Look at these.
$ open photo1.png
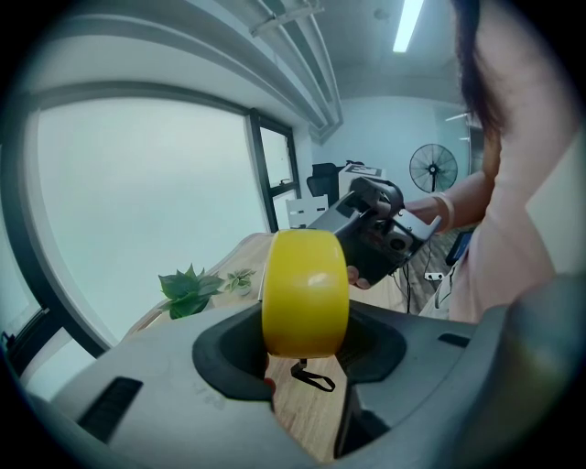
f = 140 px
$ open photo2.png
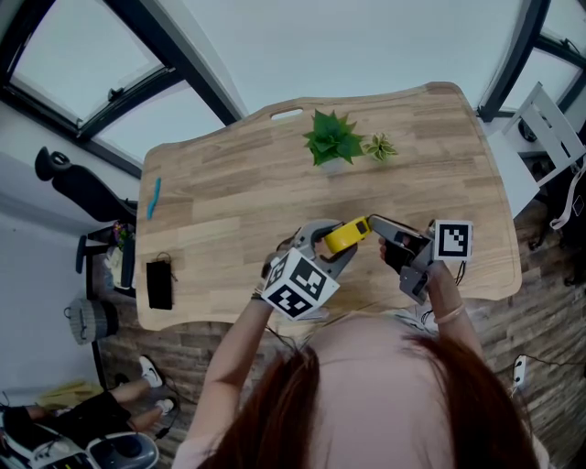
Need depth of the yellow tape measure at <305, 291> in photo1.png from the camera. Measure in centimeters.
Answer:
6.7
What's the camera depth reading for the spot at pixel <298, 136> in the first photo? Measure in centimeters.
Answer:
178.5
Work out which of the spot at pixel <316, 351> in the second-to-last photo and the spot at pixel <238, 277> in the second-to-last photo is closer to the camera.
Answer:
spot at pixel <316, 351> in the second-to-last photo
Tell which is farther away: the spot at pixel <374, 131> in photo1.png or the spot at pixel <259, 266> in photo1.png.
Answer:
spot at pixel <374, 131> in photo1.png
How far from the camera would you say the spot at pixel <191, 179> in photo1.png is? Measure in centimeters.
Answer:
73.6
